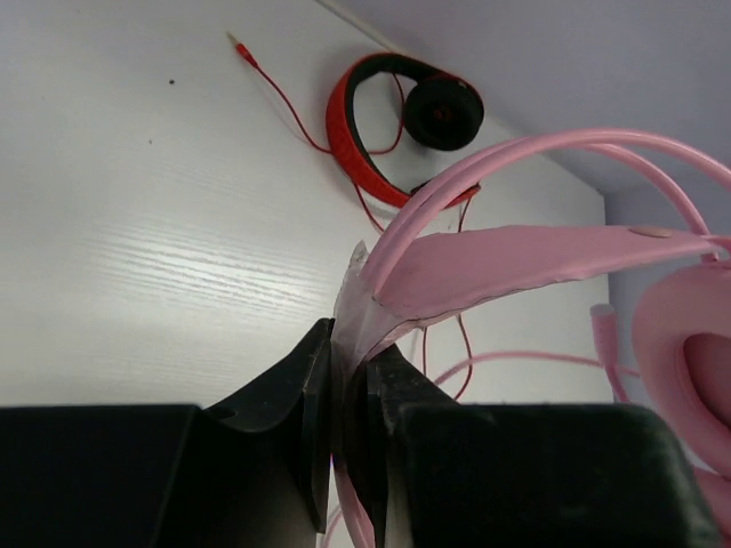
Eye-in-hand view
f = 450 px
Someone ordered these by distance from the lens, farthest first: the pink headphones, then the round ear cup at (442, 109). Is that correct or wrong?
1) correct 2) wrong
2)

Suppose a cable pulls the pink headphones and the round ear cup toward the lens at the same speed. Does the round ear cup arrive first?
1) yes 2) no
2)

